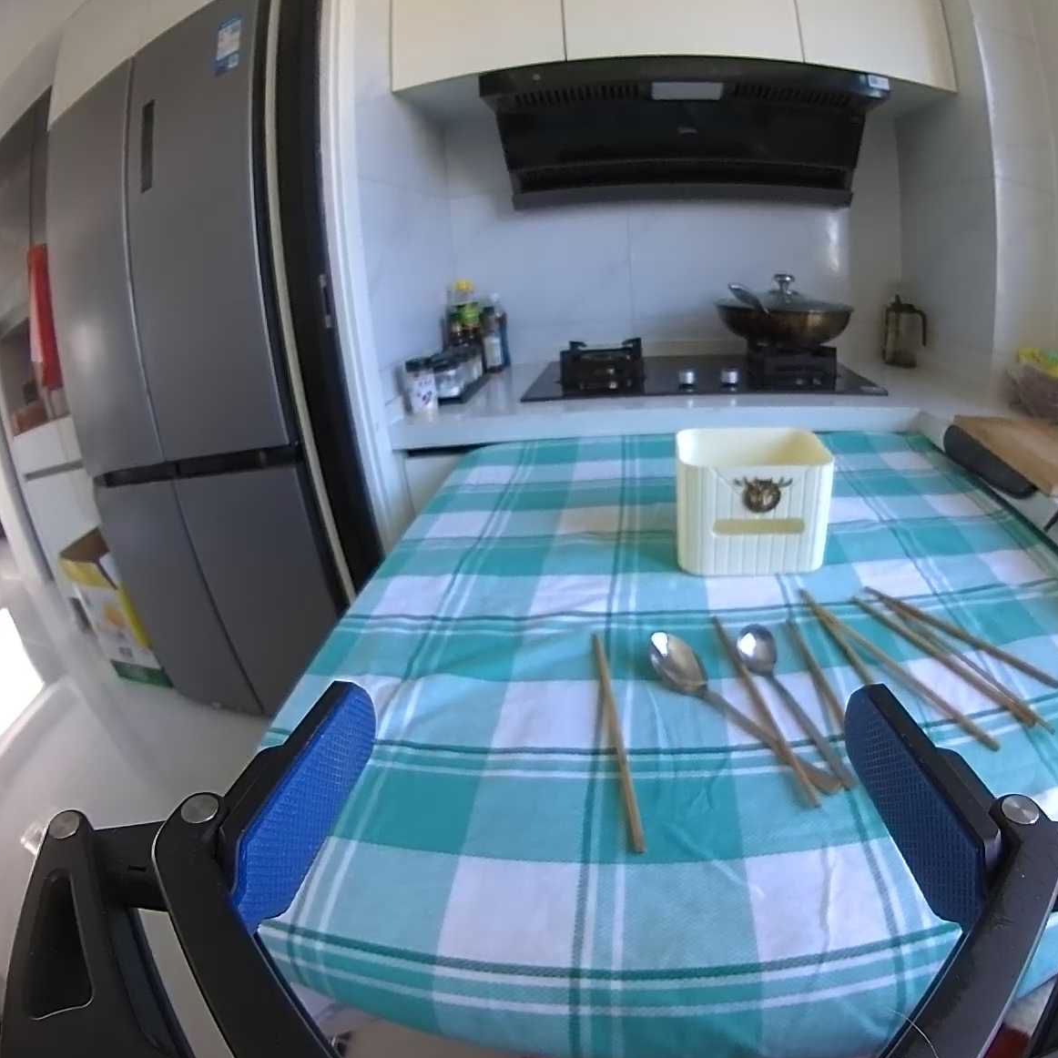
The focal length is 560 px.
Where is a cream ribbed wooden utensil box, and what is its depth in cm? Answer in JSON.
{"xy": [755, 490], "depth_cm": 54.3}
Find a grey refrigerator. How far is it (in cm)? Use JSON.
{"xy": [173, 346], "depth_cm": 89.3}
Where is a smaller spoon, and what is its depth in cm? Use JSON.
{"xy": [755, 642], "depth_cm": 46.1}
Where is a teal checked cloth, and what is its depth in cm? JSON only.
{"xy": [476, 897], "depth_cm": 27.8}
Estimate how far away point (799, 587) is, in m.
0.563
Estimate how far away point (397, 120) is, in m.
0.932
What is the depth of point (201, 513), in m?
1.069
